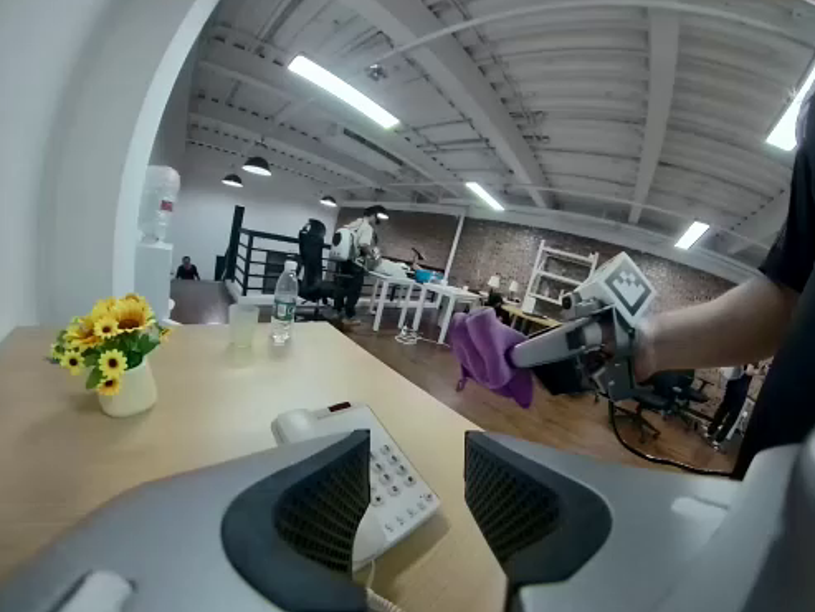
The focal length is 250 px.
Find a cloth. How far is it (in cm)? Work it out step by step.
Pixel: (493, 356)
Edge pixels: (481, 308), (497, 394)
Span in the image = √((497 − 481)² + (394 − 308)²) = 87 px
Real span ≈ 9.5 cm
Depth = focal length × real span / span in the image = 250 × 9.5 / 87 = 27.3 cm
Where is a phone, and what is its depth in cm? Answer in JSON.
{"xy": [376, 483], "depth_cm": 28.6}
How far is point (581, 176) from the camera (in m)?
3.144
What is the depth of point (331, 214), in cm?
602.7
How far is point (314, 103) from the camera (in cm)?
271.1
